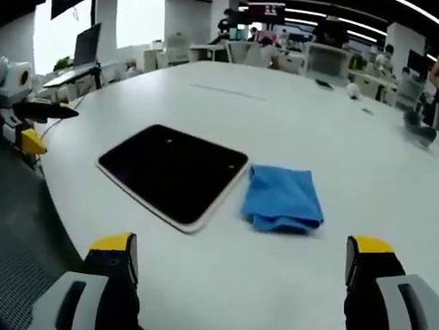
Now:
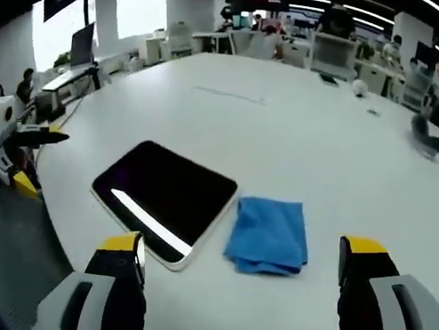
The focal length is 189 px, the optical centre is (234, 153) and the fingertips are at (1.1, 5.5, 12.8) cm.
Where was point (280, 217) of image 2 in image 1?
[291, 182]
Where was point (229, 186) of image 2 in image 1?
[240, 158]
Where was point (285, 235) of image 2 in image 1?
[299, 195]
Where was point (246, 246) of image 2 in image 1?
[262, 204]
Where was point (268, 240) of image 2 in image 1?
[284, 199]
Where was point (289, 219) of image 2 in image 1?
[300, 183]
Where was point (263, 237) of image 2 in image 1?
[278, 196]
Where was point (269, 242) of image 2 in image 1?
[285, 200]
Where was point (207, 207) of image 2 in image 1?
[220, 175]
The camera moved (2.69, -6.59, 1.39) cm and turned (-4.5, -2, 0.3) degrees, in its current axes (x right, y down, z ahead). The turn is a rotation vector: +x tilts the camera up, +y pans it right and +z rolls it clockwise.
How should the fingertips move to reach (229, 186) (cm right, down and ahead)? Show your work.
Same point in image 1: (240, 158)
Lens distortion: small
With the camera's turn undone = (240, 158) rotated by (4.5, 2, -0.3) degrees = (247, 143)
Parallax in y = 143 - 186 = -43 px
Pixels from centre = 143 - 153 = -10 px
Depth = (focal length * move down - pixels from centre * move ahead) / parallax = (189 * (-6.59) - (-10) * 1.39) / (-43) = (-1245.51 - (-13.9)) / (-43) = -1231.61 / (-43) = 28.6 cm
Right of the camera = (x - centre x) * depth / focal length = (229 - 234) * 28.6 / 189 = -0.8 cm
Down from the camera = (y - centre y) * depth / focal length = (186 - 153) * 28.6 / 189 = 5.0 cm
From the fingertips = (right, down, depth) - fingertips = (-0.8, 5.0, 28.6) - (1.1, 5.5, 12.8) = (-1.9, -0.5, 15.8) cm
Is that point where the fingertips would close? no
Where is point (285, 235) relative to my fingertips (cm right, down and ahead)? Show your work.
Same point in image 1: (299, 195)
Lens distortion: too large to triangulate
Depth: about 21.1 cm
Right of the camera: about 6.3 cm
Down from the camera: about 10.1 cm
From the fingertips = (right, down, depth) - fingertips = (6.3, 10.1, 21.1) - (1.1, 5.5, 12.8) = (5.2, 4.6, 8.3) cm
Is that point where the fingertips would close? no
